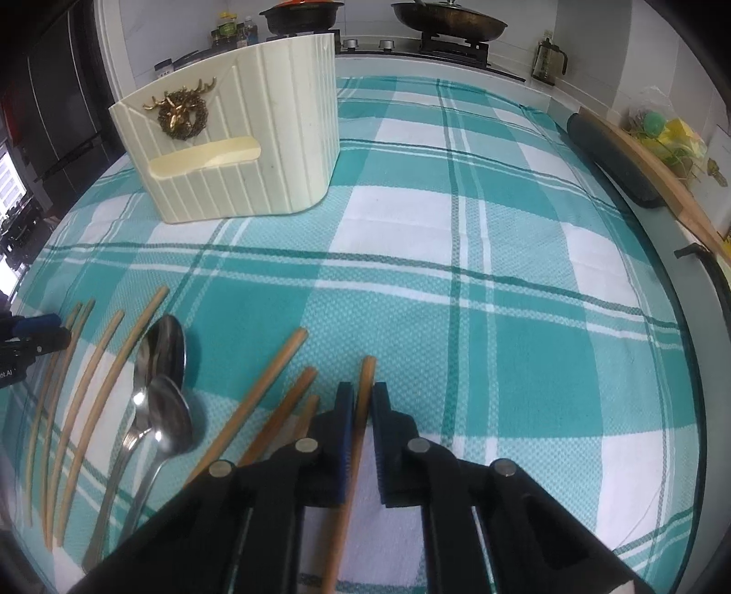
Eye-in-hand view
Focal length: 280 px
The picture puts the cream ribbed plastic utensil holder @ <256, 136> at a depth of 13 cm.
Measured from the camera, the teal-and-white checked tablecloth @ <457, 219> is 18 cm away.
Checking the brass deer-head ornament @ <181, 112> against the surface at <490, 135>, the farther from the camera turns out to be the surface at <490, 135>.
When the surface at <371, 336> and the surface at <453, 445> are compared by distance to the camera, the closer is the surface at <453, 445>.
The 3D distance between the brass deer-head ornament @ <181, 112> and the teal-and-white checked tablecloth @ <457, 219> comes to 20 cm.
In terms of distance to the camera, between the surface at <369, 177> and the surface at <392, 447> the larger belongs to the surface at <369, 177>.
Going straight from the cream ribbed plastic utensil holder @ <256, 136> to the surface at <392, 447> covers 17 cm.
